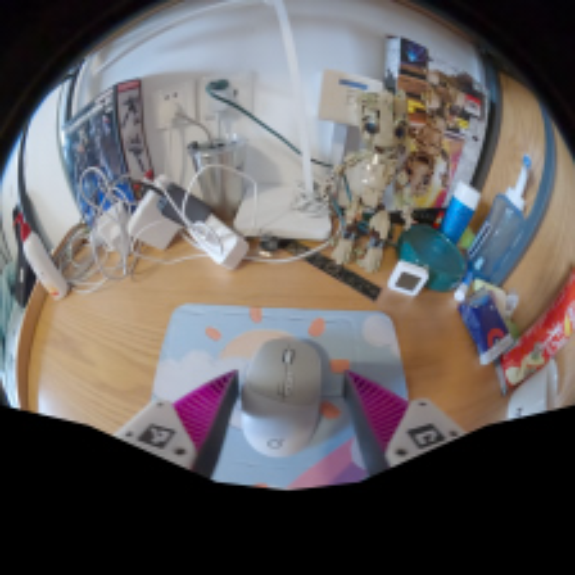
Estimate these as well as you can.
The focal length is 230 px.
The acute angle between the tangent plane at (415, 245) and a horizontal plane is 7 degrees.
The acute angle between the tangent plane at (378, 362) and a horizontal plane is 2 degrees.
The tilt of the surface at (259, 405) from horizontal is 19 degrees.
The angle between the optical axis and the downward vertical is 37 degrees.
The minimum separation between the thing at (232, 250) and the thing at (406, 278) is 187 millimeters.
